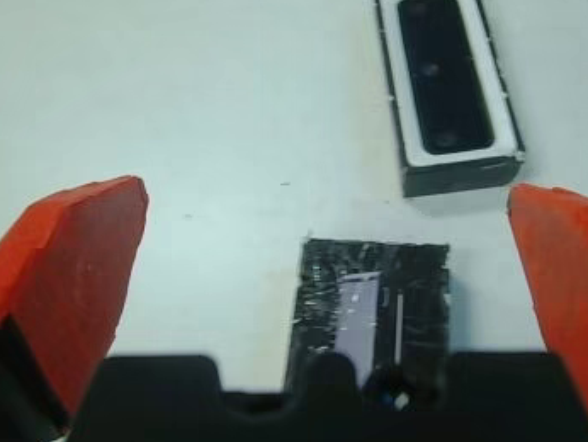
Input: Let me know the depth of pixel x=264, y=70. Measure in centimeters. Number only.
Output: 25.7
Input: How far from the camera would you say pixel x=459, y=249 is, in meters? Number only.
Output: 0.201
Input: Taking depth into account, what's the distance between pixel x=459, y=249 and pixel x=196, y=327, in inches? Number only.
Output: 4.3
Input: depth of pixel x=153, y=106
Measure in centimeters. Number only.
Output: 25.3
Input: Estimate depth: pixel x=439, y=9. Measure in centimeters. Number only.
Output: 23.0
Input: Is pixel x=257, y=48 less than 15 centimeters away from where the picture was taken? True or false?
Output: false
